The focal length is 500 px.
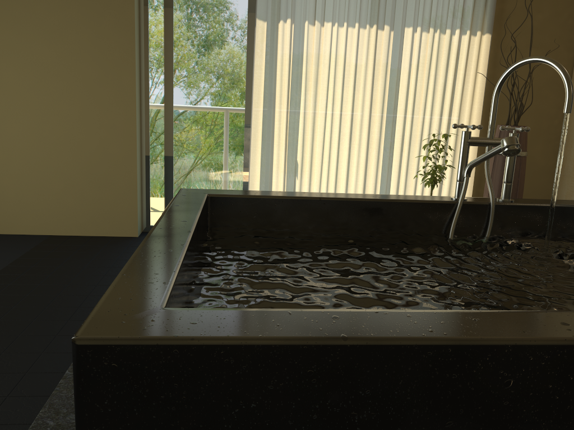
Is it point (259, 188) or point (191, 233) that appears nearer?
point (191, 233)

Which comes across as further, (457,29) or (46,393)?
(457,29)

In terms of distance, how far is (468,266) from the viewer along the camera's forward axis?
131 centimetres

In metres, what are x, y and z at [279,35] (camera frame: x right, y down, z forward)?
(-0.05, -1.23, 3.54)

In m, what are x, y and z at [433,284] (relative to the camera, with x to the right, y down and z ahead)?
(0.34, 0.18, 1.17)

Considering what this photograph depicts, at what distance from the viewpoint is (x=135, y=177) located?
145 inches

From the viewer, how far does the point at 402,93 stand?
371 cm

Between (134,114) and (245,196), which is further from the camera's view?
(134,114)

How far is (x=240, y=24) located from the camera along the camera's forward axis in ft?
12.1

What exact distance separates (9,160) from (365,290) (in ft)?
11.0

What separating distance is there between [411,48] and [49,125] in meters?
2.68

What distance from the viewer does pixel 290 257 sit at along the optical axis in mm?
1320

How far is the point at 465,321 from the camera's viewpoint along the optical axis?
2.23 ft

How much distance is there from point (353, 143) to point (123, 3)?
1.91m

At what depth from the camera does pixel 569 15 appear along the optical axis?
374 centimetres

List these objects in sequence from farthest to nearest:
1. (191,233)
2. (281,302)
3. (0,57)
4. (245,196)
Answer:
(0,57), (245,196), (191,233), (281,302)

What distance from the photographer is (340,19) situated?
3550 mm

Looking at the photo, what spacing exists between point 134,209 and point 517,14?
3.21 m

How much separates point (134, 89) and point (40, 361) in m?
2.18

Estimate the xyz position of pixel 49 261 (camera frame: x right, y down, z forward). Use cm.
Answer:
(-150, 34, 313)

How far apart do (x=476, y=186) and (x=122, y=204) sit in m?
2.75

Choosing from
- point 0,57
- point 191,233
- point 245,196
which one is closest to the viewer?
point 191,233

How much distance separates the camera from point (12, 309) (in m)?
2.41
